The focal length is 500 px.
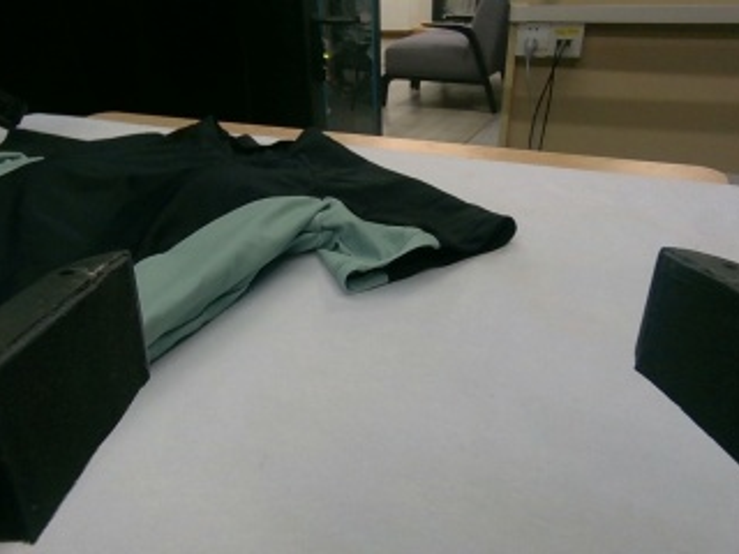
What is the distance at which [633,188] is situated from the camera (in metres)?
0.368

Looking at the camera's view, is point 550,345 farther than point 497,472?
Yes

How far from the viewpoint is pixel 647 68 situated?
1.332 m

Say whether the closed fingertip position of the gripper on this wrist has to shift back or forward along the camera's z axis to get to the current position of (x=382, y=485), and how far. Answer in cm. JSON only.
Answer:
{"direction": "forward", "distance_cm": 5.3}

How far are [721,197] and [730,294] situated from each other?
33.3 centimetres

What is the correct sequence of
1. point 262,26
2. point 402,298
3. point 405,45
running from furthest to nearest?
1. point 405,45
2. point 262,26
3. point 402,298

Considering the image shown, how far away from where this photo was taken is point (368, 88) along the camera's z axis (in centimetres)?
211.4

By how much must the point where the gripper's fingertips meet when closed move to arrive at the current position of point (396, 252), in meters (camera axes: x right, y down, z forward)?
(0.008, -0.019, 0.154)

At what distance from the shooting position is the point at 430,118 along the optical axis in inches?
130.03

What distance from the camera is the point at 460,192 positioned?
37.5 centimetres

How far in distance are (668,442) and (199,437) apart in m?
0.167

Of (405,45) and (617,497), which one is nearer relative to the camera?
(617,497)

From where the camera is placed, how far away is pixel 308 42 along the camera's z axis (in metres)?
1.532

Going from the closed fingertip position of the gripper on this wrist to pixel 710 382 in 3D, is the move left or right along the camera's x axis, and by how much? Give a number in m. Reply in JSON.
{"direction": "right", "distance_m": 0.049}

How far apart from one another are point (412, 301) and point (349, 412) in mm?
80

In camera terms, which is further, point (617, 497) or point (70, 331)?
point (617, 497)

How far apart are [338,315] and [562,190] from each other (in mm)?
215

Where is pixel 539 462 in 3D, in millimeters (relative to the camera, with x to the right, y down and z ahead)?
(57, 63, 170)

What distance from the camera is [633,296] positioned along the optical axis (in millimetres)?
251

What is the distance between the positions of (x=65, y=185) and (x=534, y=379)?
316 mm

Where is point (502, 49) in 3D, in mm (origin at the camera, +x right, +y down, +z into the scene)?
(867, -1491, 3303)

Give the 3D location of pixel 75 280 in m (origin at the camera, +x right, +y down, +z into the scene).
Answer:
(-0.041, 0.000, 0.069)

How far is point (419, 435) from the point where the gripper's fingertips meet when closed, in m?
0.088

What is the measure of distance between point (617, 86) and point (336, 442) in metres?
1.501

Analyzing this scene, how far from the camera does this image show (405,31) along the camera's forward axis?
3476mm

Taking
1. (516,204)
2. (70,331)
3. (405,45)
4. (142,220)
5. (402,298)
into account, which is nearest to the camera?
(70,331)

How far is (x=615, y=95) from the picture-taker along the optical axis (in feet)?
4.578
